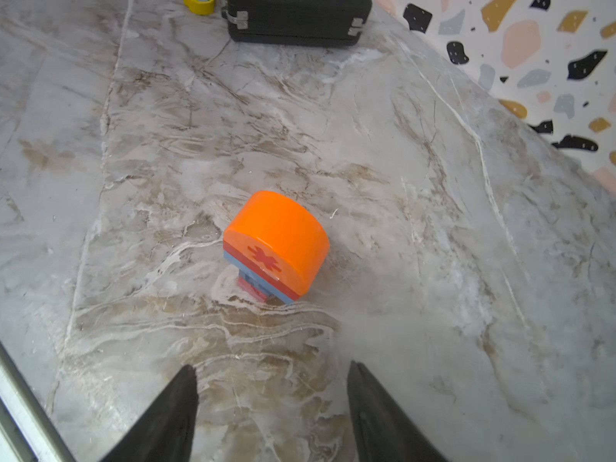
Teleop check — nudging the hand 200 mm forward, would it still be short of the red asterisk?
no

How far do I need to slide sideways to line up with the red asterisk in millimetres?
left by 7

